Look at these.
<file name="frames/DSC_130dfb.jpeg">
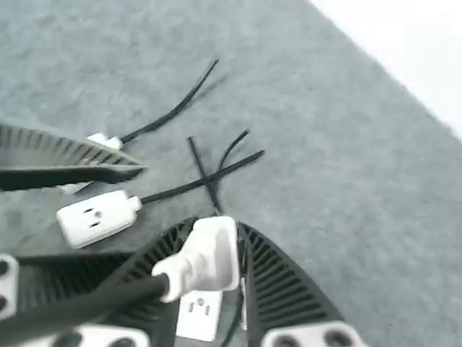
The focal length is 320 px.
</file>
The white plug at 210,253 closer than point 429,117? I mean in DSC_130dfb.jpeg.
yes
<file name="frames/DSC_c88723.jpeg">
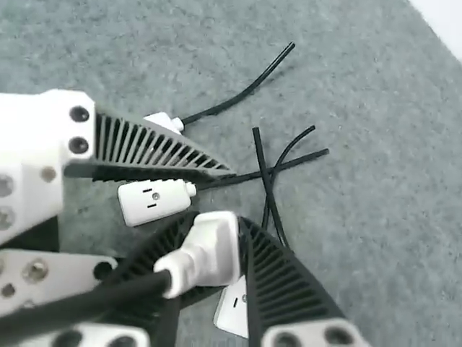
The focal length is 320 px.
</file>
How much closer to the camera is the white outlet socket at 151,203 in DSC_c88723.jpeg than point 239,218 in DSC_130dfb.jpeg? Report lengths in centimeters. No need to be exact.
5 centimetres
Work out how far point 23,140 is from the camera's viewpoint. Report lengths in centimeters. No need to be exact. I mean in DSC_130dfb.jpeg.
approximately 12 centimetres
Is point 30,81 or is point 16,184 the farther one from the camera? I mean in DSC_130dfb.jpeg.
point 30,81
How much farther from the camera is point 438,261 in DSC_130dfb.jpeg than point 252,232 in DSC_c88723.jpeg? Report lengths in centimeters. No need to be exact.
21 centimetres
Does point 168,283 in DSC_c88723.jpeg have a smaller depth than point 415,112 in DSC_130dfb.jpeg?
yes
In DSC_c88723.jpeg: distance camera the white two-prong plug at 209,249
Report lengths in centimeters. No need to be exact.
approximately 9 centimetres
